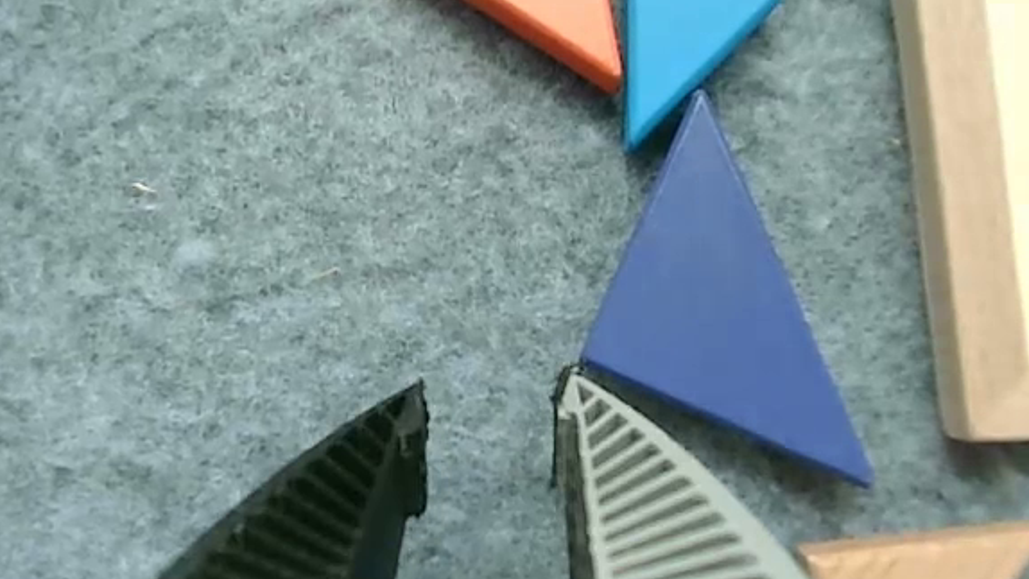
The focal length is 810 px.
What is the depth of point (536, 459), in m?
0.136
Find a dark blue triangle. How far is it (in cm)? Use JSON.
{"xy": [703, 325], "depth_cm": 12.5}
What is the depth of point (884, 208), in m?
0.133
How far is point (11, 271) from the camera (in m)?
0.152
